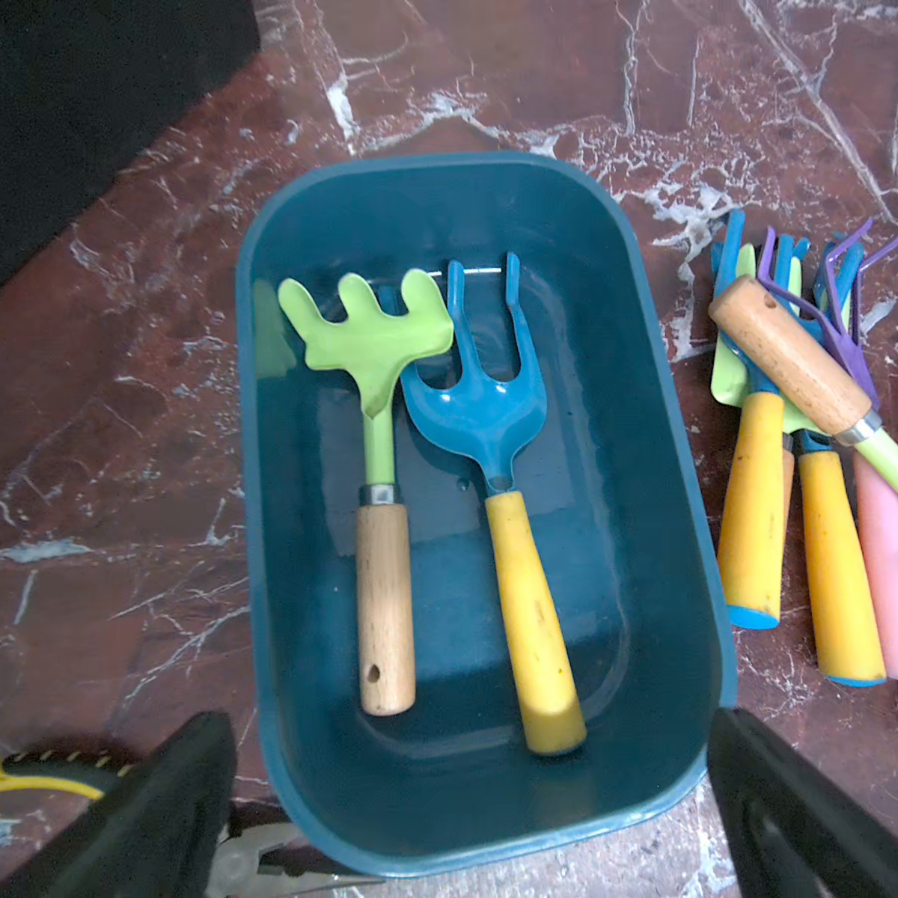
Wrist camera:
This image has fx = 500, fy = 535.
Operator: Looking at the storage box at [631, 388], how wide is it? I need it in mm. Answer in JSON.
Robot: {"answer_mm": 165}
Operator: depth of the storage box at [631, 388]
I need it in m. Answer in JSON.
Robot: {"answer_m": 0.221}
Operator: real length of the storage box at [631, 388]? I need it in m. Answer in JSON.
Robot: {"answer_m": 0.243}
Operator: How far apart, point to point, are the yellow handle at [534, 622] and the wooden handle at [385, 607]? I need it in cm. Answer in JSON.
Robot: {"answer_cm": 6.2}
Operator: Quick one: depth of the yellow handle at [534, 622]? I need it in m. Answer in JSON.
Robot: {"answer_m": 0.209}
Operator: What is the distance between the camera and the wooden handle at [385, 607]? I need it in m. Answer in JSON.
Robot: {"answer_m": 0.208}
